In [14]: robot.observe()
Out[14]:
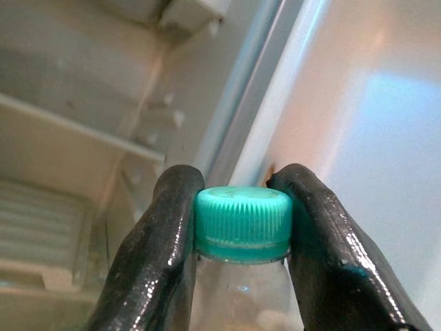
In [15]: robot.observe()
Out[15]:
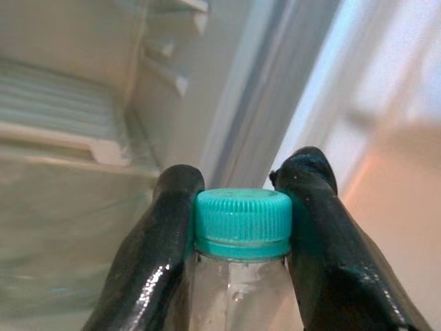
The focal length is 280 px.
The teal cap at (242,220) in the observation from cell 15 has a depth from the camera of 73 mm.
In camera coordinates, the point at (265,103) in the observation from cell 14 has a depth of 106 mm.
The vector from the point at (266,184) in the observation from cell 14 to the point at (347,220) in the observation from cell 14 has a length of 36 mm.
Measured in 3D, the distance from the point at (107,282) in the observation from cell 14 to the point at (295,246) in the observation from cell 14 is 49 mm.
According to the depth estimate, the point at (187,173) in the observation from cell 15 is 85 mm from the camera.
